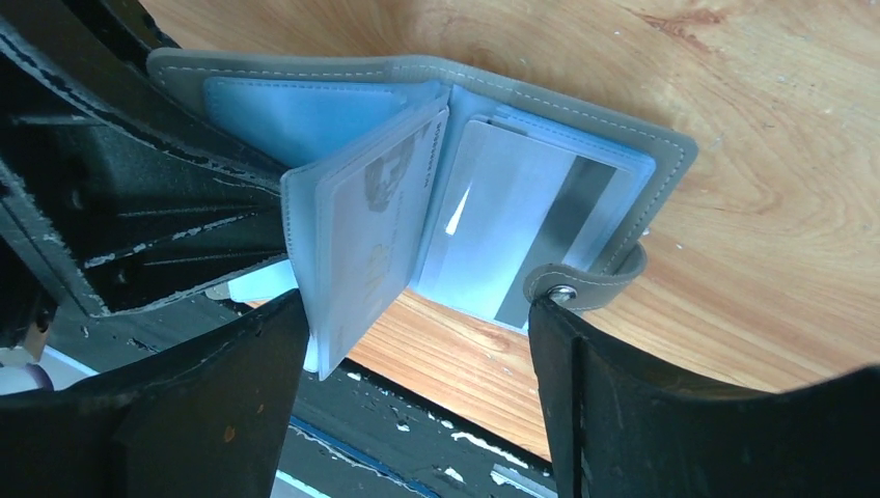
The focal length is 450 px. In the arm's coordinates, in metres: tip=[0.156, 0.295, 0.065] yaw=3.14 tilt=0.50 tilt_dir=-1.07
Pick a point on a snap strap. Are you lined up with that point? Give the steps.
Snap strap: pixel (586, 285)
Going straight down, the gripper lands at: (438, 263)
Offset right in the image ~ 0.053 m
Offset up in the image ~ 0.010 m (measured in the arm's xy plane; from this camera angle, the point appears below the landing spot)
Image right, in the arm's axes = (cos(yaw), sin(yaw)) = (cos(3.14), sin(3.14)) = (-1.000, 0.002)
Image up, in the arm's axes = (-sin(yaw), cos(yaw)) = (-0.002, -1.000)
Move = offset right * image right + offset up * image up = 0.053 * (-1.000, 0.002) + 0.010 * (-0.002, -1.000) = (-0.053, -0.010) m
Target = tip + move = (0.156, 0.295) + (-0.053, -0.010) = (0.103, 0.285) m
Length of the move = sqrt((-0.053)**2 + (-0.010)**2) = 0.054 m
Lined up (within 0.02 m)? 0.054 >= 0.02, so no
